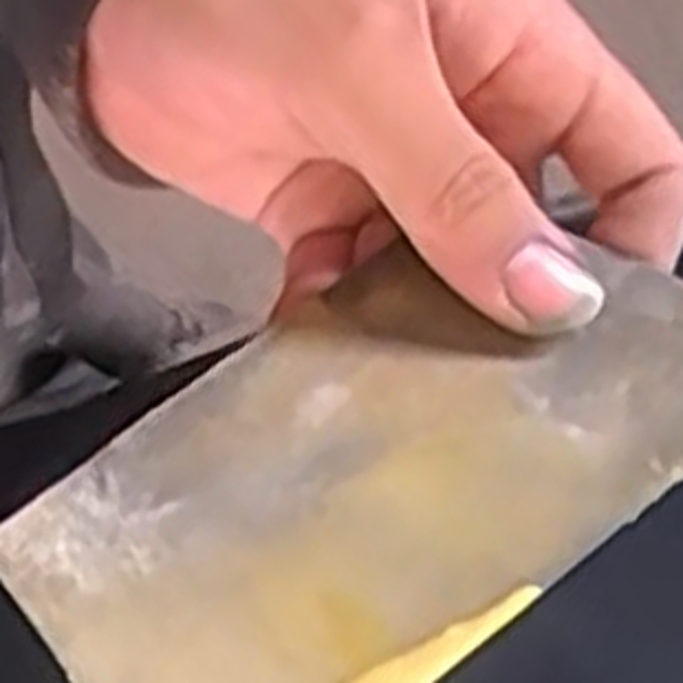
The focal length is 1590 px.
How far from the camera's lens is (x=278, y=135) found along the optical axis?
30.4 centimetres

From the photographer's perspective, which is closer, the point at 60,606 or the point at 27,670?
the point at 60,606

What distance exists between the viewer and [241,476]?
0.980 ft

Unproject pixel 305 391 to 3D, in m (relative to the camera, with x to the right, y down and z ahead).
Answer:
(-0.007, 0.010, 0.308)

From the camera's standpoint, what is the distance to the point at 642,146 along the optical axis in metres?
0.320

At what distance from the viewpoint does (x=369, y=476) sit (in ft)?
0.981

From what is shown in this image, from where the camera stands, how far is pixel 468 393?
0.307 m

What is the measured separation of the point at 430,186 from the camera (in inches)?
11.89

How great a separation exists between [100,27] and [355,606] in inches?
4.88

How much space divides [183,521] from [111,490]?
1.6 cm

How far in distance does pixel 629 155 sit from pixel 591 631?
278mm

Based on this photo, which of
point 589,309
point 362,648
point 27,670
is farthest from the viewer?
point 27,670

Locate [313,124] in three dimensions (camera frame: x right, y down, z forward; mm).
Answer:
(-5, -41, 299)

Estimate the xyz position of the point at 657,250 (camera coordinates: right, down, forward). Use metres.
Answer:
(0.063, -0.018, 0.324)

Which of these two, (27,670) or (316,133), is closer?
(316,133)

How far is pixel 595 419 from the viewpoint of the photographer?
0.990 feet

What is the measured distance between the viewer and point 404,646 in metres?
0.280

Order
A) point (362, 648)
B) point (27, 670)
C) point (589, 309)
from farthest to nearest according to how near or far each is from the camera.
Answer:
point (27, 670) > point (589, 309) > point (362, 648)

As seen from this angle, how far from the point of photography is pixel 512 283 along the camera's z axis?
30.6cm

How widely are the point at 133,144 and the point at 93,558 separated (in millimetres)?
104

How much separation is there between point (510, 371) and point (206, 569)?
0.070 metres

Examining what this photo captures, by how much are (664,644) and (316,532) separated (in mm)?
299
